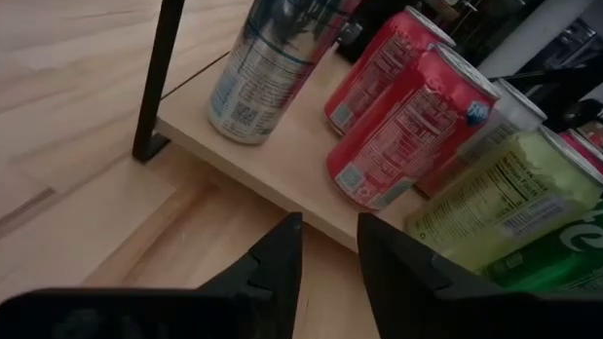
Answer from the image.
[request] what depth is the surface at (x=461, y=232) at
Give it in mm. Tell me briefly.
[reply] Measured from the camera, the surface at (x=461, y=232) is 223mm away.
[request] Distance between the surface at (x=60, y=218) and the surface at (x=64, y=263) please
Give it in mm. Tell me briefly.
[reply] The surface at (x=60, y=218) and the surface at (x=64, y=263) are 28mm apart.
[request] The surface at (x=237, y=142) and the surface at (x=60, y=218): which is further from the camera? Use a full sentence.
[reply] Comparing the surface at (x=60, y=218) and the surface at (x=237, y=142), the more distant object is the surface at (x=237, y=142).
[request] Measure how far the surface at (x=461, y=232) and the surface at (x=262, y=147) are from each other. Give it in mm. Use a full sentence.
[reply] Measured in 3D, the distance from the surface at (x=461, y=232) to the surface at (x=262, y=147) is 160mm.
